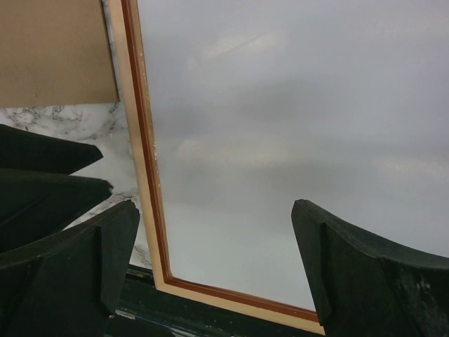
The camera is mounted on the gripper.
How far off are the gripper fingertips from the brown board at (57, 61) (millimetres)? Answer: 268
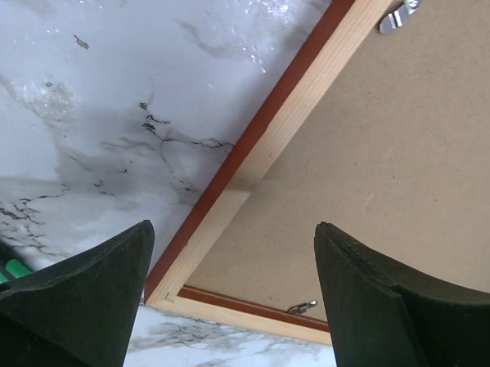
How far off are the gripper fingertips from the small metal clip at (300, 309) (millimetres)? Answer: 135
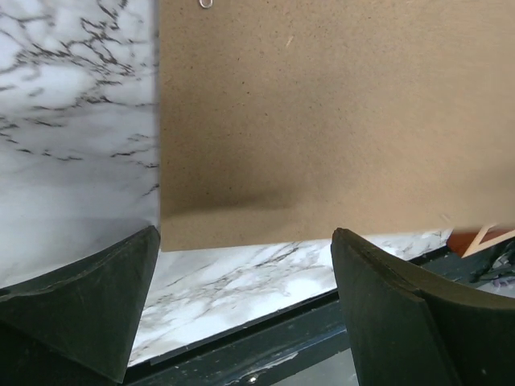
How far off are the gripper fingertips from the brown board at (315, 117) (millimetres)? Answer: 63
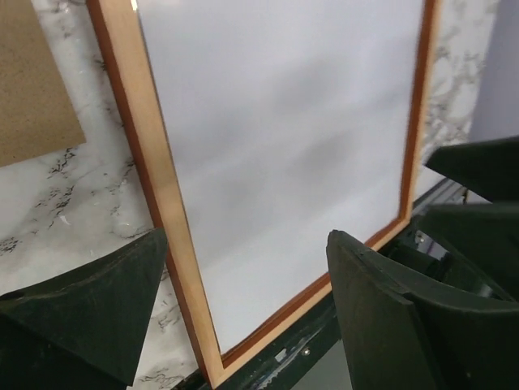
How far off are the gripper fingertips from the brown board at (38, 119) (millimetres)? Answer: 109
